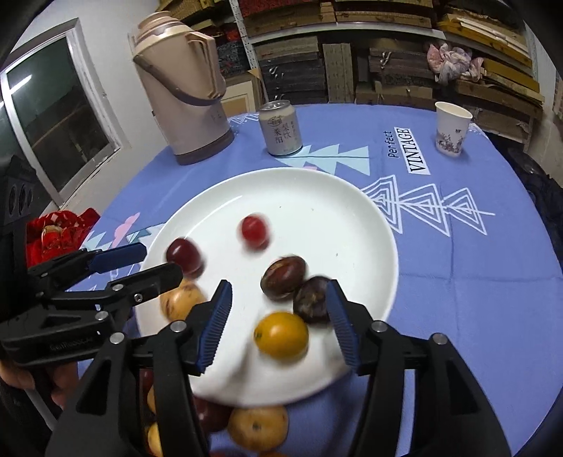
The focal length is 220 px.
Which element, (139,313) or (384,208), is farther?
(384,208)

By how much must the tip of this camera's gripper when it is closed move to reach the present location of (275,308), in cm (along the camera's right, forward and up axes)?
(-0.3, 5.2, -3.1)

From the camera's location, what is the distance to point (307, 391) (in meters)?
0.106

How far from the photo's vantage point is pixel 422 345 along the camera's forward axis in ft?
0.214

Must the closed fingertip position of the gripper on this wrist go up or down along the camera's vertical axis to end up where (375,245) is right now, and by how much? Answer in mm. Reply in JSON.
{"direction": "up", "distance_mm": 24}

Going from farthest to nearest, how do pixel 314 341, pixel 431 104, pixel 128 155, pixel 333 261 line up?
pixel 128 155 > pixel 431 104 > pixel 333 261 > pixel 314 341

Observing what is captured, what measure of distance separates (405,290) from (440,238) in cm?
8.0

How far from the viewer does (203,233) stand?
10.26 inches

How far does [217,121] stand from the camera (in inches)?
16.73

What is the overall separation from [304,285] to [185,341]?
10.9 centimetres

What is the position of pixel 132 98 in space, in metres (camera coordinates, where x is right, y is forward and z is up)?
(-0.972, 0.984, 0.885)

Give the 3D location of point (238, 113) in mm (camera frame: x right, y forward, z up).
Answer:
(-263, 1247, 776)

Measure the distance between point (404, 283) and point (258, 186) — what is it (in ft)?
0.675

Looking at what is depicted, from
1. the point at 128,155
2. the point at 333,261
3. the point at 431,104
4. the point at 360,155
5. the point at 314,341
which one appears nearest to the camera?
the point at 314,341

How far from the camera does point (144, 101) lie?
1075 millimetres

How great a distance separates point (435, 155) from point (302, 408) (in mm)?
398

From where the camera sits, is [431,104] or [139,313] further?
[431,104]

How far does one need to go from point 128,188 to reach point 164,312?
1.450 ft

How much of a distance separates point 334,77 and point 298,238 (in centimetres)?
124.6

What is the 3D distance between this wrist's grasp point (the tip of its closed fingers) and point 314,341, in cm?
6.1

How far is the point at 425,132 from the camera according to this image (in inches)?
13.21

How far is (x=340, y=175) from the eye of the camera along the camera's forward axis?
296 mm

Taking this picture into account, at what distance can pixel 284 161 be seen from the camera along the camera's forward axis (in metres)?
0.353

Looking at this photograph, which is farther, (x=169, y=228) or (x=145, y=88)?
(x=145, y=88)

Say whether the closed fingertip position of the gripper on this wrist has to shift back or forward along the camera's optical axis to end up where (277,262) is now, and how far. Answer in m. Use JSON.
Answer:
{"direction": "forward", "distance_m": 0.049}

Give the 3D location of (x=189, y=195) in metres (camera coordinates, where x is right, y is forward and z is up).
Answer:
(-0.155, 0.351, 0.063)

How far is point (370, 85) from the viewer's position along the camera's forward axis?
107.3 cm
